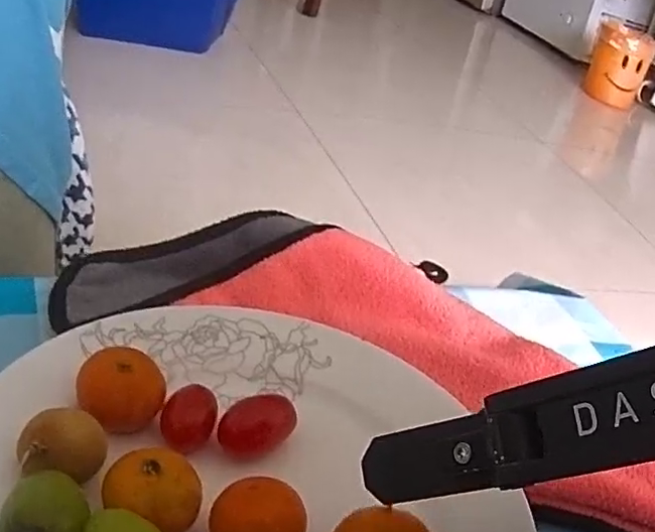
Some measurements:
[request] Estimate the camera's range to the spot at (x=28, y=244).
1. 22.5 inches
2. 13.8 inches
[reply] 2.
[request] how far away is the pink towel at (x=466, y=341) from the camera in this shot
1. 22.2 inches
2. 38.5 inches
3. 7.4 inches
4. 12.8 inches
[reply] 4.
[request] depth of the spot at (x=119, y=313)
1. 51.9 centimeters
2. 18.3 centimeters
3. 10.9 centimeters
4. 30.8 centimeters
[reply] 4.
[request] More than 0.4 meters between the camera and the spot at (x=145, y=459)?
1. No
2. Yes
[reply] 1.
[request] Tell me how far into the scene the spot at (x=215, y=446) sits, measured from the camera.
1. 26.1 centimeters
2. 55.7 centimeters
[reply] 1.
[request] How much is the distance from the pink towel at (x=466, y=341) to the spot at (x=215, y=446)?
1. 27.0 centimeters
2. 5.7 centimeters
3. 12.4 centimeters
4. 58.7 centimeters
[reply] 3.
